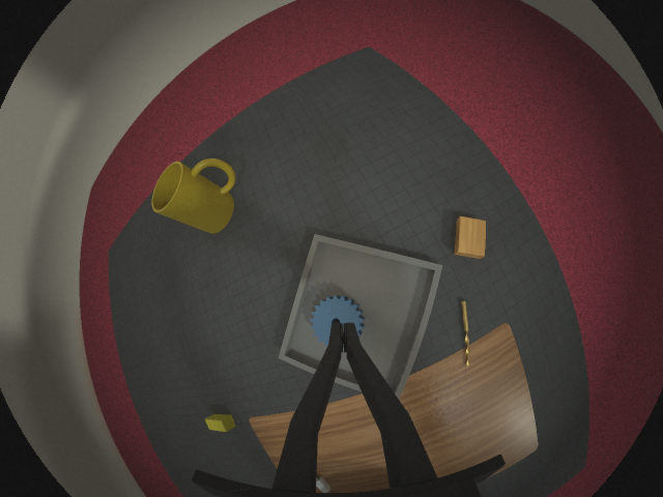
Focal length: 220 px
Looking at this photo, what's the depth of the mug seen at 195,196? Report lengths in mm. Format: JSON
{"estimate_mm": 224}
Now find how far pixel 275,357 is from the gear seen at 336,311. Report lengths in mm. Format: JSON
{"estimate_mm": 100}
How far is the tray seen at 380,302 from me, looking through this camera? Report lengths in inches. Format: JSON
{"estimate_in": 8}
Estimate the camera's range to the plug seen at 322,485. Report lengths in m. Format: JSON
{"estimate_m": 0.17}
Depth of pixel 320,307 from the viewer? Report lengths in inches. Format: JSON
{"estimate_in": 8}
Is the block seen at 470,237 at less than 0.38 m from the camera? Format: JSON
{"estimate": true}
